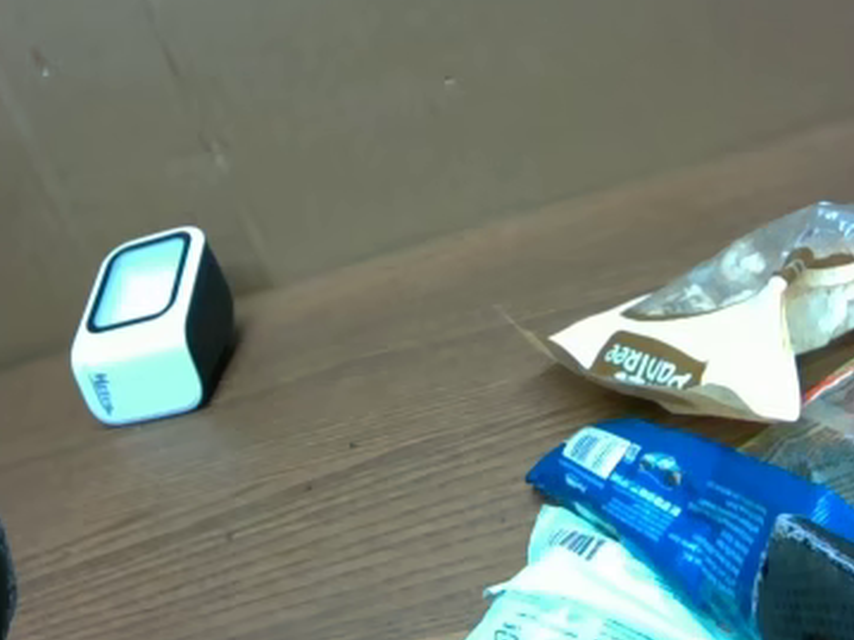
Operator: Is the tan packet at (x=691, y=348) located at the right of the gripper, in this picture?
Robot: yes
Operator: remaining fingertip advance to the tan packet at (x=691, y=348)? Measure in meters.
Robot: Estimated 0.222 metres.
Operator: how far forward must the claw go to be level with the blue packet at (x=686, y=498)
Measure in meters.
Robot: 0.129 metres ahead.
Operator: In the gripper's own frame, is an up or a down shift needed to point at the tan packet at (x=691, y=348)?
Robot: You'd move down.
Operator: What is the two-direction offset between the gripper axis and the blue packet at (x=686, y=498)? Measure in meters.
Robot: You'd move 0.100 metres right and 0.102 metres down.
